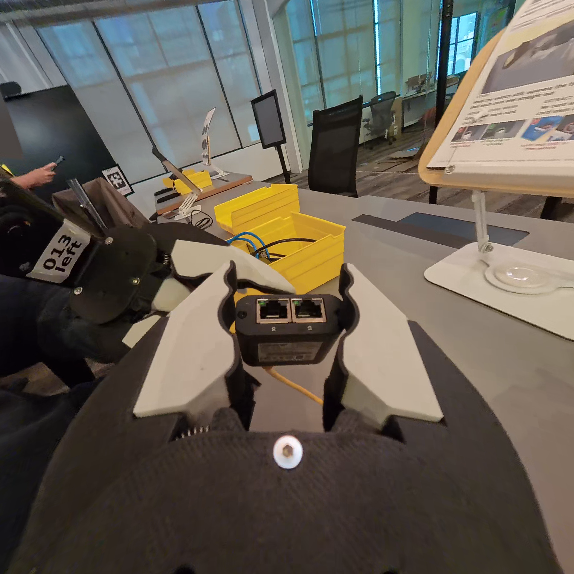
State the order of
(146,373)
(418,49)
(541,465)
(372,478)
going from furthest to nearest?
(418,49) → (541,465) → (146,373) → (372,478)

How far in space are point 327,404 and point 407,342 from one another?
24.4 centimetres

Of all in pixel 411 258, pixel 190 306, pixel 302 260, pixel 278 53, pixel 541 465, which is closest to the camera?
pixel 190 306

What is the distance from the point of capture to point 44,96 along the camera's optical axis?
2.50 metres

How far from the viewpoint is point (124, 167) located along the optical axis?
4.20 m

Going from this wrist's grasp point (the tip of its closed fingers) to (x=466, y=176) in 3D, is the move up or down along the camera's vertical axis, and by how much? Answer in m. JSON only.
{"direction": "up", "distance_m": 0.134}

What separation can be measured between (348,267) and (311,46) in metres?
6.44

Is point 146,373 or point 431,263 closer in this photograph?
point 146,373

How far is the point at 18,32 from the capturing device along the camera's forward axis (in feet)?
10.20

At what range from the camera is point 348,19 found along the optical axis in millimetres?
4665

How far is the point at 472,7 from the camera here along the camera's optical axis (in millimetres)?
4143

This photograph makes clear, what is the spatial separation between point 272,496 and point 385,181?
12.322 feet

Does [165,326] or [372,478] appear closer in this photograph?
[372,478]

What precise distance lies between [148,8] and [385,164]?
14.065 feet

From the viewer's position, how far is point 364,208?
2.597ft

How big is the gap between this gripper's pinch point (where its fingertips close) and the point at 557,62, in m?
0.43

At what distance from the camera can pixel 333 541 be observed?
0.128ft

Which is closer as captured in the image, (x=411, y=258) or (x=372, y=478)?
(x=372, y=478)

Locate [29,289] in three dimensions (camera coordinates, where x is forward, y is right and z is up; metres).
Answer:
(0.300, -0.321, -0.003)

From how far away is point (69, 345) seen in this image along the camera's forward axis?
297 millimetres

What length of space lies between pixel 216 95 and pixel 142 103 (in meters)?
1.27

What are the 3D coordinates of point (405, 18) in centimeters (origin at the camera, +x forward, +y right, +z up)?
(476.7, 234.1, 530.6)

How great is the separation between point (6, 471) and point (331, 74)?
6665 millimetres

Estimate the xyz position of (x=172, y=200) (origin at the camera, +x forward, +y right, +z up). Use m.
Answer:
(1.908, -0.904, 0.683)

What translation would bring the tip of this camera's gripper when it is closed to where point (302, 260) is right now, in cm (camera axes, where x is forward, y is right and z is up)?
(28.7, 2.8, 3.3)

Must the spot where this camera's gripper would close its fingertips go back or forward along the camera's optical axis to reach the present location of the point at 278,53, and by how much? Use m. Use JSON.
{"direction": "forward", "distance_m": 3.974}

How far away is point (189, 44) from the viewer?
3.98 m
